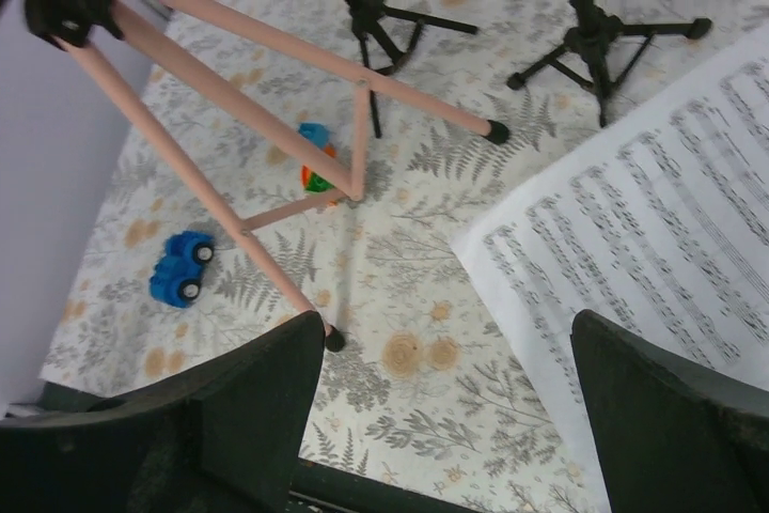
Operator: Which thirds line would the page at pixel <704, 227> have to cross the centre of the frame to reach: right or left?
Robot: Left.
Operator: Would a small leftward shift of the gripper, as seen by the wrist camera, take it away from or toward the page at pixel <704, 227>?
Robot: Away from.
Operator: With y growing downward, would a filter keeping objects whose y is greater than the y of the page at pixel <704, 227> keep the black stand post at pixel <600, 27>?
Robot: No.
